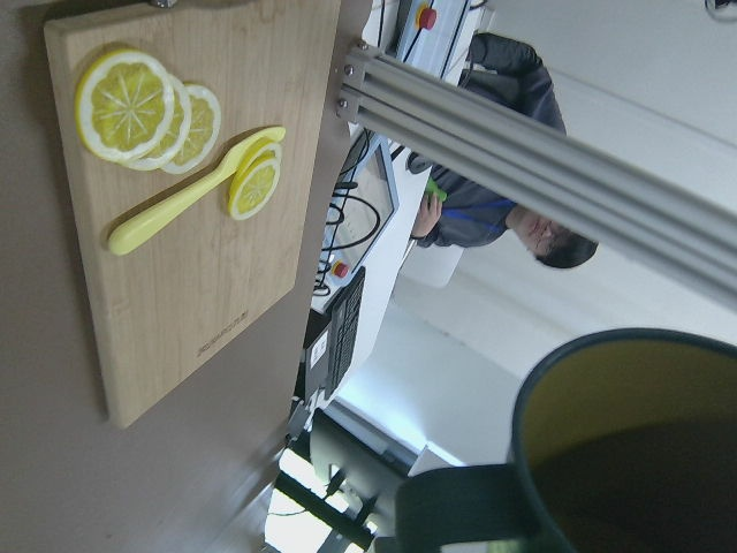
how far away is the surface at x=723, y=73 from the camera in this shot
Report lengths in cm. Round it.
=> about 200 centimetres
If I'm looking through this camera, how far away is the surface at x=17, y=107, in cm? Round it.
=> about 25 centimetres
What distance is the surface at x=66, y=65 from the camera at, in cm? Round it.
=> about 25 centimetres
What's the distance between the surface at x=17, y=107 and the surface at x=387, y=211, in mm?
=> about 860 millimetres
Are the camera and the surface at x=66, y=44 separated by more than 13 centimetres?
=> yes
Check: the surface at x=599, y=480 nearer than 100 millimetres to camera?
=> no
